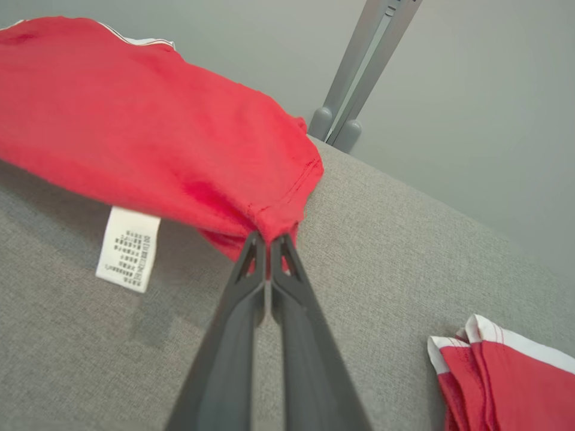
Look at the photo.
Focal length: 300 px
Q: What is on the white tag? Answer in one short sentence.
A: The white tag has lines of small dark printed text on it.
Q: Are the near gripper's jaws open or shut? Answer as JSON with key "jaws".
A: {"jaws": "shut"}
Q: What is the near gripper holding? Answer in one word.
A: Fabric
Q: Estimate the true distance between the spot at pixel (527,384) and the spot at (406,340).
A: 0.077m
